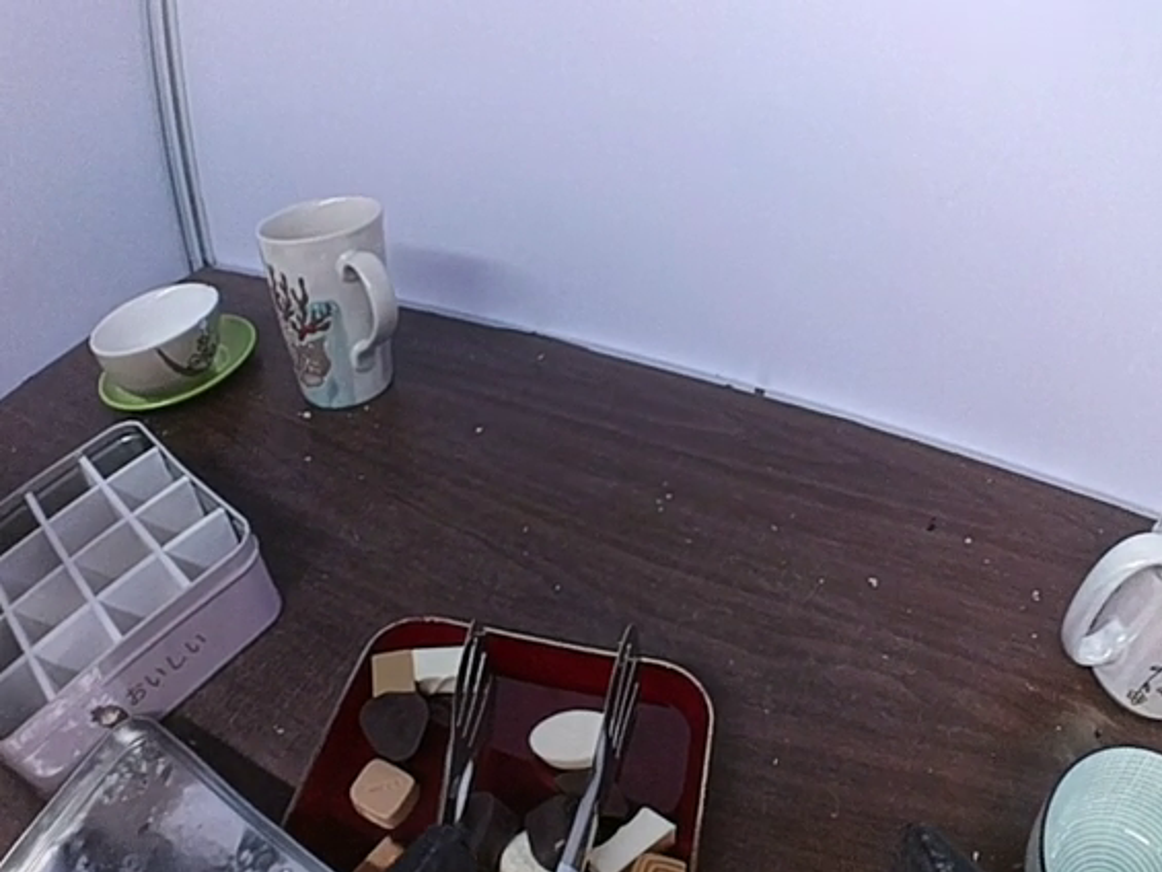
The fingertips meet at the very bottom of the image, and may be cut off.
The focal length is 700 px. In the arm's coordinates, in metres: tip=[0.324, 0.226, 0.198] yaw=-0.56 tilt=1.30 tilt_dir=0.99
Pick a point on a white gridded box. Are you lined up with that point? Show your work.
White gridded box: pixel (134, 576)
Spot straight below the gripper: below the picture
Offset right in the picture ≈ -0.264 m
Offset up in the picture ≈ 0.152 m
Picture right, in the arm's axes = (cos(yaw), sin(yaw)) = (cos(-0.56), sin(-0.56)) = (0.847, -0.531)
Picture up, in the arm's axes = (-sin(yaw), cos(yaw)) = (0.531, 0.847)
Move = offset right × picture right + offset up × picture up = -0.264 × (0.847, -0.531) + 0.152 × (0.531, 0.847) = (-0.143, 0.269) m
New position = tip + move = (0.324, 0.226) + (-0.143, 0.269) = (0.181, 0.495) m
Distance to move = √((-0.143)² + 0.269²) = 0.305 m
Lined up (within 0.02 m)? 0.305 ≥ 0.02, so no
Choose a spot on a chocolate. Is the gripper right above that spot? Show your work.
Chocolate: pixel (395, 718)
Spot straight below the gripper: below the picture
Offset right in the picture ≈ -0.112 m
Offset up in the picture ≈ 0.117 m
Picture right, in the arm's axes = (cos(yaw), sin(yaw)) = (cos(-0.56), sin(-0.56)) = (0.847, -0.531)
Picture up, in the arm's axes = (-sin(yaw), cos(yaw)) = (0.531, 0.847)
Move = offset right × picture right + offset up × picture up = -0.112 × (0.847, -0.531) + 0.117 × (0.531, 0.847) = (-0.033, 0.159) m
New position = tip + move = (0.324, 0.226) + (-0.033, 0.159) = (0.291, 0.385) m
Distance to move = √((-0.033)² + 0.159²) = 0.162 m
Lined up (within 0.02 m)? 0.162 ≥ 0.02, so no
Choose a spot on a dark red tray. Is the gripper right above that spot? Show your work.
Dark red tray: pixel (541, 677)
Spot straight below the gripper: below the picture
Offset right in the picture ≈ -0.052 m
Offset up in the picture ≈ 0.158 m
Picture right, in the arm's axes = (cos(yaw), sin(yaw)) = (cos(-0.56), sin(-0.56)) = (0.847, -0.531)
Picture up, in the arm's axes = (-sin(yaw), cos(yaw)) = (0.531, 0.847)
Move = offset right × picture right + offset up × picture up = -0.052 × (0.847, -0.531) + 0.158 × (0.531, 0.847) = (0.040, 0.161) m
New position = tip + move = (0.324, 0.226) + (0.040, 0.161) = (0.364, 0.387) m
Distance to move = √(0.040² + 0.161²) = 0.166 m
Lined up (within 0.02 m)? 0.166 ≥ 0.02, so no
